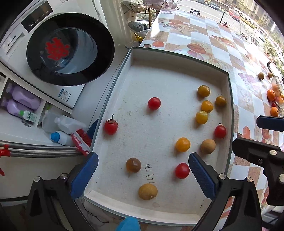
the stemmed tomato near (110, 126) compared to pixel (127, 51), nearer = The stemmed tomato near (110, 126)
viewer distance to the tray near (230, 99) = 15.1 cm
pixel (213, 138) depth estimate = 16.2 cm
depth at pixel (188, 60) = 17.7 cm
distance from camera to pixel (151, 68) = 20.4 cm
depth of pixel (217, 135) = 15.5 cm
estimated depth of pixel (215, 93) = 18.3 cm
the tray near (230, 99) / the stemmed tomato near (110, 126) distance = 21.4 cm
